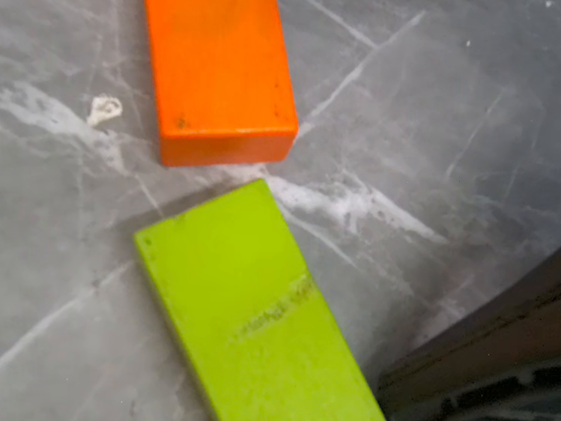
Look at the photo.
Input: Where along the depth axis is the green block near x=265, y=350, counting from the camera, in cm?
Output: 10 cm
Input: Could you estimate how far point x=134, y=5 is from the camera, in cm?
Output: 13 cm
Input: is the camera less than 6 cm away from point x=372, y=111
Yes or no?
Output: no
